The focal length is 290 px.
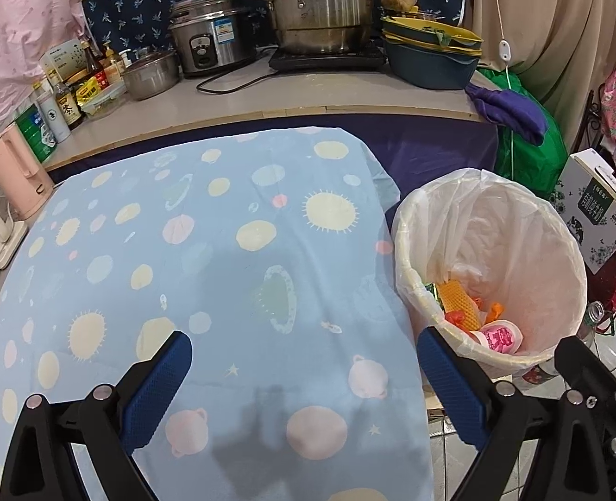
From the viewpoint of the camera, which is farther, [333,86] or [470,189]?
[333,86]

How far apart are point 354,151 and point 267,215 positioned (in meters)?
0.185

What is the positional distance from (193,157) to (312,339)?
0.360 metres

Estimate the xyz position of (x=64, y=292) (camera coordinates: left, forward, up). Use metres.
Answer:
(0.337, 0.285, -0.060)

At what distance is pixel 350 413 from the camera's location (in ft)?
0.667

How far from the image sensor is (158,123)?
51.1cm

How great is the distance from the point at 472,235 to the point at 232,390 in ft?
1.243

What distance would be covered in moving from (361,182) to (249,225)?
0.528 ft

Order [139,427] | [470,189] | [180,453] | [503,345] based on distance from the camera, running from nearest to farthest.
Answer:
[139,427], [180,453], [503,345], [470,189]

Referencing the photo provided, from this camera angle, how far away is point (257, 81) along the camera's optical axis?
58.6 cm

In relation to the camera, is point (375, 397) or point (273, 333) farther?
point (273, 333)

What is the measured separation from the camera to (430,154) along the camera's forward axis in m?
0.625

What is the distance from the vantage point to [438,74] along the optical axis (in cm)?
47.1

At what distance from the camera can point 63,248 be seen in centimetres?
34.1

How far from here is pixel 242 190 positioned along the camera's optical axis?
14.50 inches

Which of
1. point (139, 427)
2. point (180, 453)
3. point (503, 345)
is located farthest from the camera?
point (503, 345)

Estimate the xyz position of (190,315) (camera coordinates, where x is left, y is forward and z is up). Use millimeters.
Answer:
(117, 263, -66)

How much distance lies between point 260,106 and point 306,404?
491 millimetres

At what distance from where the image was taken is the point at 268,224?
331mm

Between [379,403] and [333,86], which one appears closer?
[379,403]

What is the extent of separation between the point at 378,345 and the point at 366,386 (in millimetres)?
40

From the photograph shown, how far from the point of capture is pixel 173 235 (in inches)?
13.07

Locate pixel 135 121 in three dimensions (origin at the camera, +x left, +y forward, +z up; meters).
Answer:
(0.422, 0.555, 0.316)
